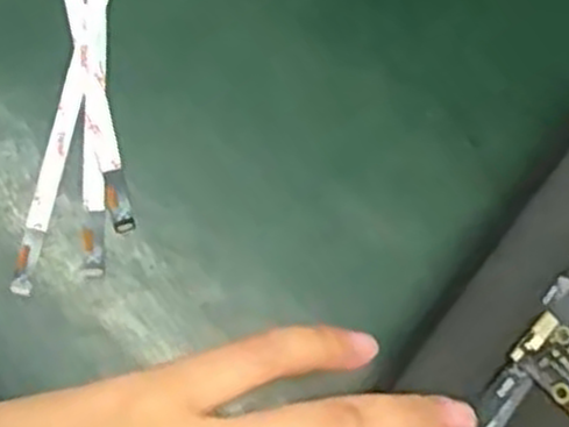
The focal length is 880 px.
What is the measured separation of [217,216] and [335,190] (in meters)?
0.043

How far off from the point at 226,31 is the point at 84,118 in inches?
2.52

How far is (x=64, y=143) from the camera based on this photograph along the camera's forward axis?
0.307 m

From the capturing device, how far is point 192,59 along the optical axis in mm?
325

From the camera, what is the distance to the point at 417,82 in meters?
0.335

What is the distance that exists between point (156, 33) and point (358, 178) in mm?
91

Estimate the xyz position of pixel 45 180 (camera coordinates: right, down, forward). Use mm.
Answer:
(-84, -11, 302)

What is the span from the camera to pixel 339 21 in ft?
1.105

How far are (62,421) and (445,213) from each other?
0.510ft

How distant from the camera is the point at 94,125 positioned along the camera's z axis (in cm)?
30.9

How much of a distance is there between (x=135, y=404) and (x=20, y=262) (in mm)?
90

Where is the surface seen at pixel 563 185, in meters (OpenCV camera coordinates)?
(0.085, -0.010, 0.292)

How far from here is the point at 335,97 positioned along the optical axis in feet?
1.085

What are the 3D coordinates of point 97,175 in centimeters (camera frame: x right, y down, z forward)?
(-6.6, -1.3, 30.5)

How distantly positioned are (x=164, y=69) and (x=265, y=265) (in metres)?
0.081

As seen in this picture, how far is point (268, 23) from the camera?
333 mm

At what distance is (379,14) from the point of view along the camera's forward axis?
340 millimetres

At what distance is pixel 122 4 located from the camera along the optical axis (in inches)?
12.63
